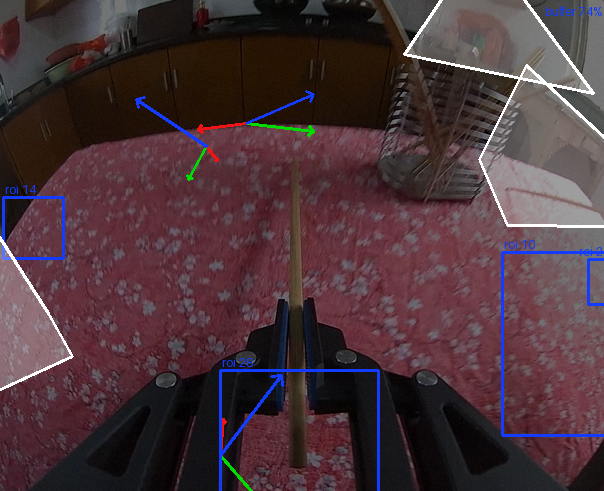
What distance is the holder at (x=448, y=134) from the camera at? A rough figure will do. 20cm.
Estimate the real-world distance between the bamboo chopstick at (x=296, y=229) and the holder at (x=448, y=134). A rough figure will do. 17cm.
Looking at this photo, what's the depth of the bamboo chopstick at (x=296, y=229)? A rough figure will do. 16cm.
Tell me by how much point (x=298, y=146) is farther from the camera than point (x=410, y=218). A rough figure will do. 7cm.
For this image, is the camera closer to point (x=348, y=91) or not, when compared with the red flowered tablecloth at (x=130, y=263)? Nope.
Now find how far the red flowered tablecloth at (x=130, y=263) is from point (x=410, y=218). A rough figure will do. 24cm.
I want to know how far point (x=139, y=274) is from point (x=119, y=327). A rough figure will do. 4cm.
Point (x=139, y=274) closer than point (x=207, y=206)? Yep.
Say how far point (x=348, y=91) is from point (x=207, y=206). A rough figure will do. 127cm.
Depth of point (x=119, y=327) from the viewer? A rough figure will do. 14cm.
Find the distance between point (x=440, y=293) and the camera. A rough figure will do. 17cm.
